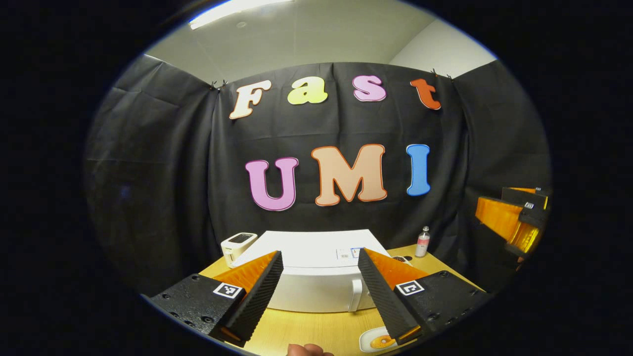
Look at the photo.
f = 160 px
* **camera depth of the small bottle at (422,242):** 54.1 centimeters
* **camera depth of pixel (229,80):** 81.0 centimeters
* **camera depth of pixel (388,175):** 69.2 centimeters
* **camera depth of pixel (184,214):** 61.2 centimeters
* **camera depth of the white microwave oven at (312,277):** 28.9 centimeters
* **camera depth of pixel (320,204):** 71.9 centimeters
